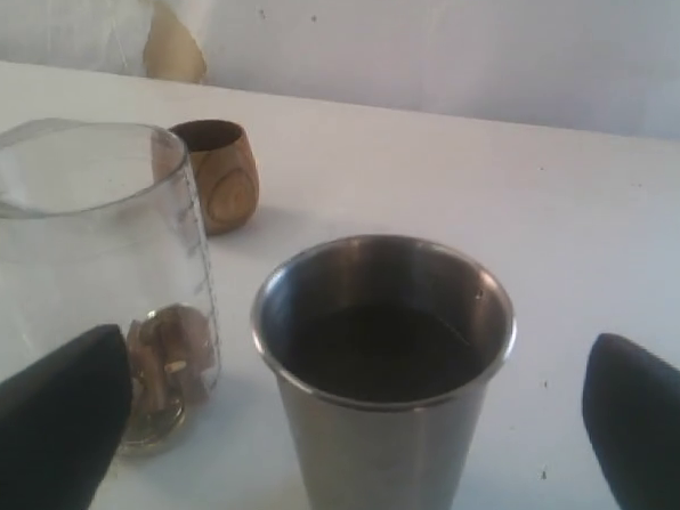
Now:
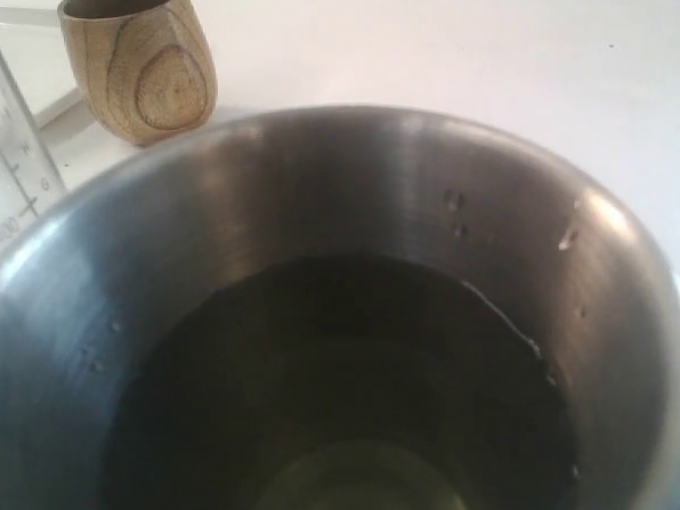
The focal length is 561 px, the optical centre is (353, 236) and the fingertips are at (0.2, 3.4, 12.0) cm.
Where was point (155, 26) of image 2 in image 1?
[227, 157]
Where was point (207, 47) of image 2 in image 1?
[255, 168]
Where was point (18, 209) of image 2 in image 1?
[202, 277]
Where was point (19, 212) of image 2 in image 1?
[203, 280]
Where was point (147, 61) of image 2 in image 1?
[219, 178]
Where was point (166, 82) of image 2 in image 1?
[229, 192]
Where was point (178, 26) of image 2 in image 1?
[240, 156]
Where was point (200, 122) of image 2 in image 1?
[247, 218]
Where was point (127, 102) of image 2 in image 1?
[202, 205]
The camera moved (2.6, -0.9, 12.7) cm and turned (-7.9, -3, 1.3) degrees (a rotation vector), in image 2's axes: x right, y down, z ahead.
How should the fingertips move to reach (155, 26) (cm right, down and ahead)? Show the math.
In image 1: (227, 157)
Lens distortion: small
With the camera's turn undone = (227, 157) rotated by (7.9, 3, -1.3) degrees = (252, 80)
Disparity in x = 252 - 155 = 97 px
Pixels from centre = 252 - 353 = -101 px
Depth = (focal length · move right - pixels from centre · move ahead) / disparity = (561 · 2.6 - (-101) · 12.7) / 97 = (1458.6 - (-1282.7)) / 97 = 2741.3 / 97 = 28.3 cm
Right of the camera ≈ -9.8 cm
Down from the camera ≈ -10.4 cm
From the fingertips = (right, down, depth) - fingertips = (-9.8, -10.4, 28.3) - (0.2, 3.4, 12.0) = (-10.0, -13.8, 16.3) cm
Would closing now pinch that exact spot? no
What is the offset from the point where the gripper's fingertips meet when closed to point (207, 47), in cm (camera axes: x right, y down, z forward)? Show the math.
In image 1: (255, 168)
Lens distortion: small
With the camera's turn undone = (255, 168) rotated by (7.9, 3, -1.3) degrees = (280, 91)
Disparity in x = 280 - 207 = 73 px
Pixels from centre = 280 - 353 = -73 px
Depth = (focal length · move right - pixels from centre · move ahead) / disparity = (561 · 2.6 - (-73) · 12.7) / 73 = (1458.6 - (-927.1)) / 73 = 2385.7 / 73 = 32.7 cm
Right of the camera ≈ -8.4 cm
Down from the camera ≈ -10.9 cm
From the fingertips = (right, down, depth) - fingertips = (-8.4, -10.9, 32.7) - (0.2, 3.4, 12.0) = (-8.6, -14.3, 20.7) cm
Would closing now pinch that exact spot? no
